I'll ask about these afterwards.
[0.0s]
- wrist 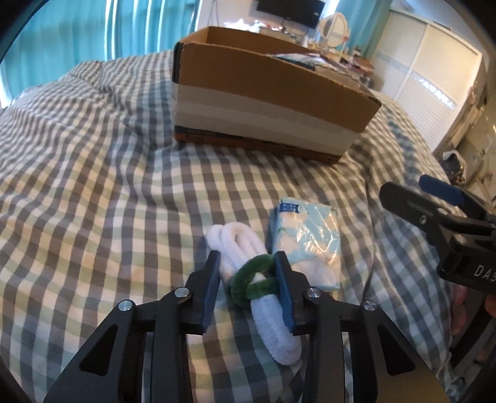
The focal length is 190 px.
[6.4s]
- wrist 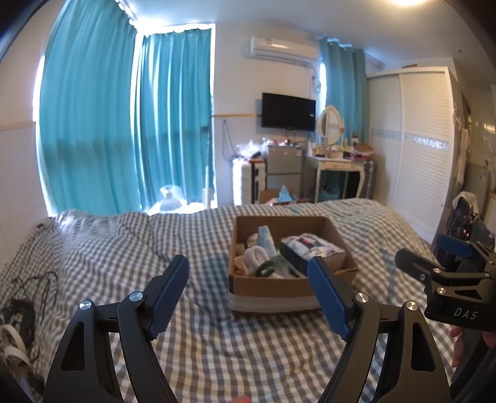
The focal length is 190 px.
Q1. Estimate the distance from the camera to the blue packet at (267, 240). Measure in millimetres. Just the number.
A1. 351

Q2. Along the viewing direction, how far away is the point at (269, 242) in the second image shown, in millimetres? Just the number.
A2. 347

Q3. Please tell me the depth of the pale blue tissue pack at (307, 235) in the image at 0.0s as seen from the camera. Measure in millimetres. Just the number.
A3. 134

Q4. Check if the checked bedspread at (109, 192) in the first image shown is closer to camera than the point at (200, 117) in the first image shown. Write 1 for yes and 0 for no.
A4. 1

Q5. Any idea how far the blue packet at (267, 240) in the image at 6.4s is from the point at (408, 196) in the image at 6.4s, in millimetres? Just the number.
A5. 2352

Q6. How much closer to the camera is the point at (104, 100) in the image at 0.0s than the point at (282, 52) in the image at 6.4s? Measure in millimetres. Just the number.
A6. 1449

